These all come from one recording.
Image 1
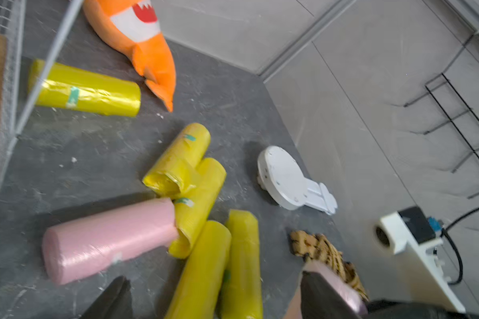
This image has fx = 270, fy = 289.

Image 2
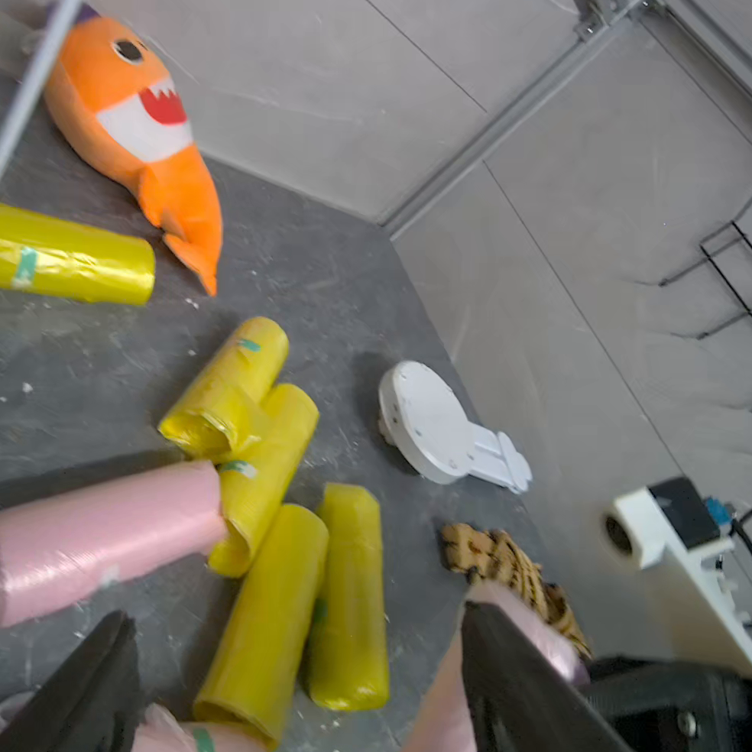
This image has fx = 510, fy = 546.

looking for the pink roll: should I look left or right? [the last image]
left

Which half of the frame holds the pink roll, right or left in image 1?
left

